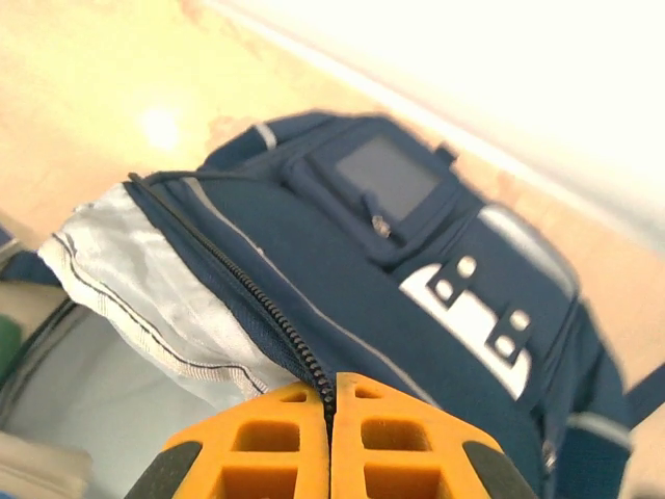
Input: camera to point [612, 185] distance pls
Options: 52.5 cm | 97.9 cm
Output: 52.5 cm
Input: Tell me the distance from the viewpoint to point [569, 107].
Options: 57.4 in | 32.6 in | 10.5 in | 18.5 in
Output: 18.5 in
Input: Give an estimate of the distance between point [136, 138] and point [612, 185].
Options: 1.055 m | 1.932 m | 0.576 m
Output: 0.576 m
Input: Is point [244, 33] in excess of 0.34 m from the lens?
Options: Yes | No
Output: Yes
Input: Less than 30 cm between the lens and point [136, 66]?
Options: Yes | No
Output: No
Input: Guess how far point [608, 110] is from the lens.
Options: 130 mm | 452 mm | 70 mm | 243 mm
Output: 452 mm
